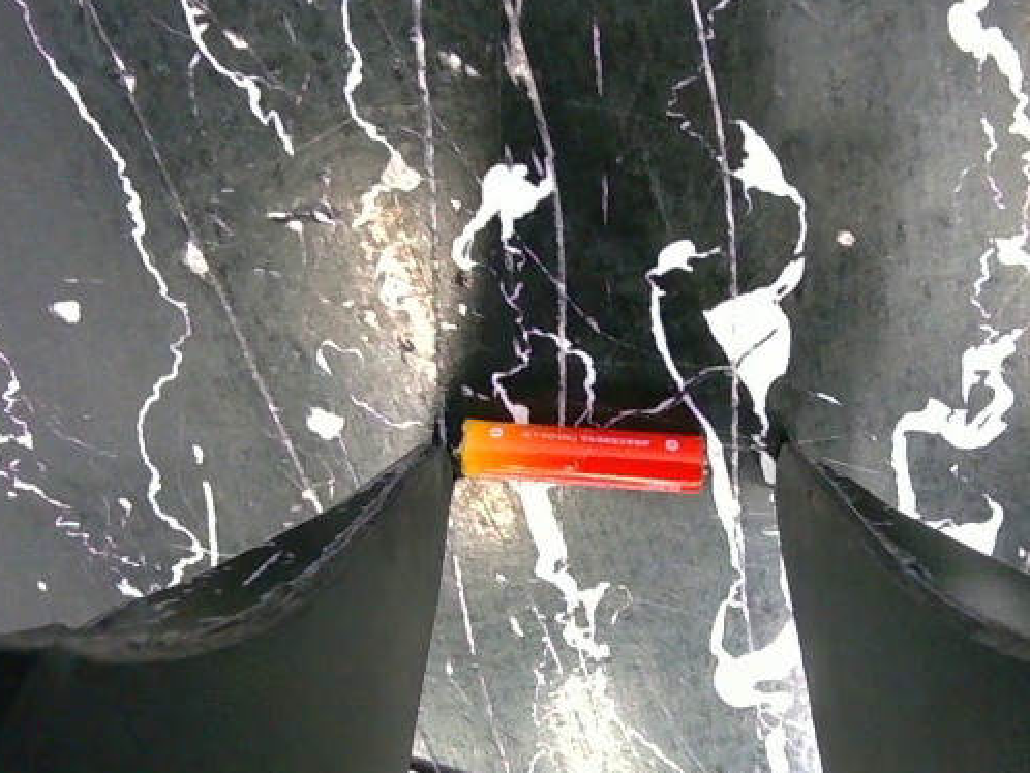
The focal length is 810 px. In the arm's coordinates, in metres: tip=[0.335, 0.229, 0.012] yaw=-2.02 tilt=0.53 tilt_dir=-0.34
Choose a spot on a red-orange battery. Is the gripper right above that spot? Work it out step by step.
Red-orange battery: at (563, 455)
Where the gripper would land: (614, 471)
Offset right in the image ~ -0.009 m
Offset up in the image ~ 0.005 m
Image right, in the arm's axes = (cos(yaw), sin(yaw)) = (cos(-2.02), sin(-2.02)) = (-0.434, -0.901)
Image up, in the arm's axes = (-sin(yaw), cos(yaw)) = (0.901, -0.434)
Move = offset right * image right + offset up * image up = -0.009 * (-0.434, -0.901) + 0.005 * (0.901, -0.434) = (0.008, 0.006) m
New position = tip + move = (0.335, 0.229) + (0.008, 0.006) = (0.343, 0.235) m
Distance to move = sqrt(0.008**2 + 0.006**2) = 0.010 m
Lined up (within 0.02 m)? 0.010 < 0.02, so yes
